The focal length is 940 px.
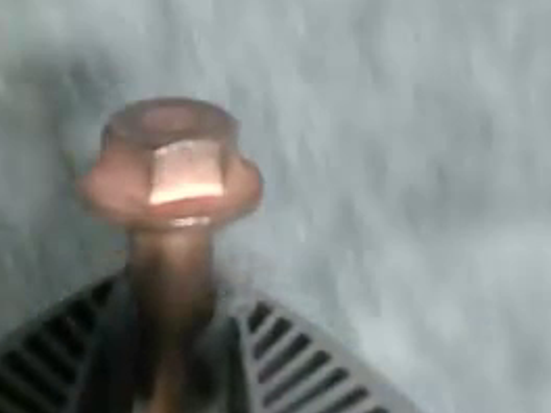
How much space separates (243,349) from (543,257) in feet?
0.16

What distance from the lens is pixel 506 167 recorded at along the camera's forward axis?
13.6 centimetres

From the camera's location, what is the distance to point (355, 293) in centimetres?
13.8

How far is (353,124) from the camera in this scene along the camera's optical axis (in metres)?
0.14

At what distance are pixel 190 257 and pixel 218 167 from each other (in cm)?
1.4

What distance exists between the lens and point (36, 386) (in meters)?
0.10

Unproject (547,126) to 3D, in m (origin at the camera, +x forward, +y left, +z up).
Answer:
(0.136, -0.038, 0.011)

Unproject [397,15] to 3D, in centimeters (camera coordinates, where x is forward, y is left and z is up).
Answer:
(14.0, -1.8, 2.8)

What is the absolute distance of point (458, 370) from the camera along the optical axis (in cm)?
13.5

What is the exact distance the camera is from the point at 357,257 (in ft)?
0.45

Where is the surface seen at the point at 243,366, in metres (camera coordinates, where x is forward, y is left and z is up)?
(0.109, 0.004, -0.018)

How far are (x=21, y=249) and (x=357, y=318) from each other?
52 mm

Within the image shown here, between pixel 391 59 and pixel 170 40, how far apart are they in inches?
1.32

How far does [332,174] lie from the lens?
139 millimetres

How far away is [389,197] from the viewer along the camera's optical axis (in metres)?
0.14

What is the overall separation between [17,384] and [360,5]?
0.07m

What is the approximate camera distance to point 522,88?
137mm
